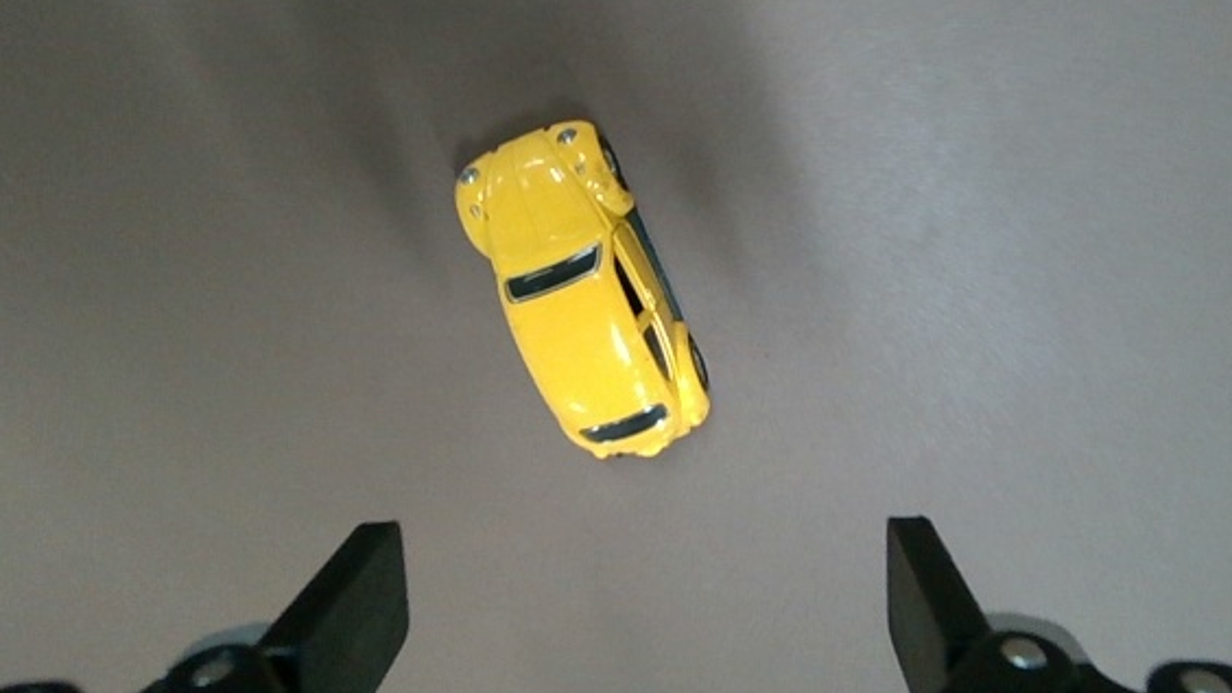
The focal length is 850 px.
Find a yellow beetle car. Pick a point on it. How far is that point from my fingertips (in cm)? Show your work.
Where the fingertips would meet: at (648, 532), depth ≈ 16.4 cm
Yellow beetle car: at (547, 204), depth ≈ 23.0 cm
Ahead = object depth − fingertip depth = 23.0 − 16.4 = 6.6 cm
Right of the fingertips ≈ -3.2 cm
Down from the fingertips ≈ -6.5 cm
Distance = √(ahead² + right² + down²) = √(6.6² + (-3.2)² + (-6.5)²) = 9.8 cm
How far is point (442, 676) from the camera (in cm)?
30.0
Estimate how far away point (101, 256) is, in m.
0.271
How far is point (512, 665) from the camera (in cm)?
29.8
